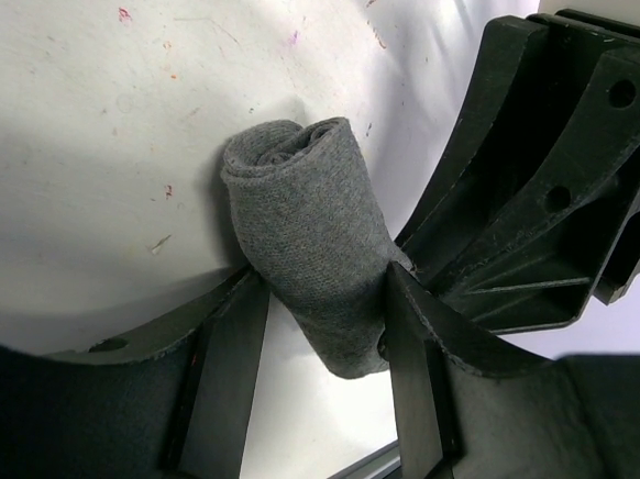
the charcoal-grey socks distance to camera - 11.7 cm.
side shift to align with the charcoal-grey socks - Left: 0.3 cm.
